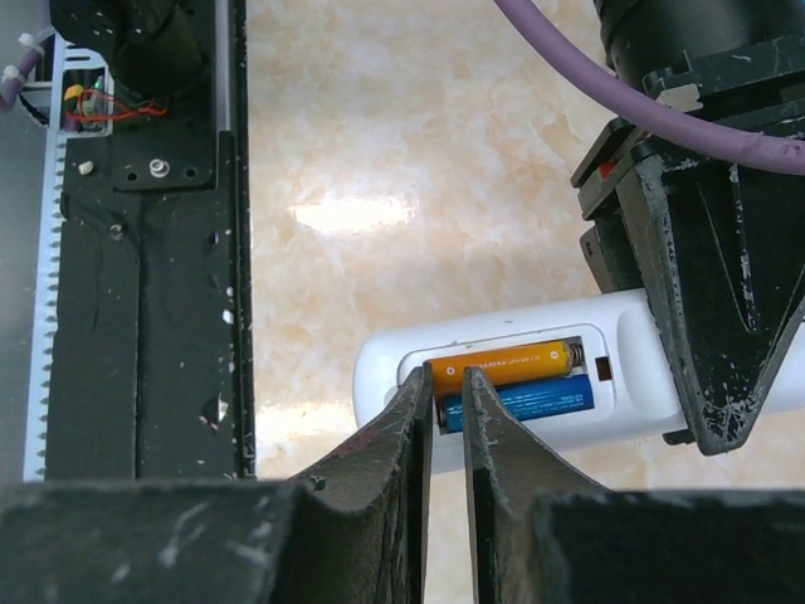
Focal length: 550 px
[request] Which direction in the image should the orange battery @ (535, 361) move to be in line with the gripper? Say right or left.
[reply] left
[request] Which horizontal direction in the frame should the gripper slide to get away from the blue battery @ (550, 397)?
[reply] left
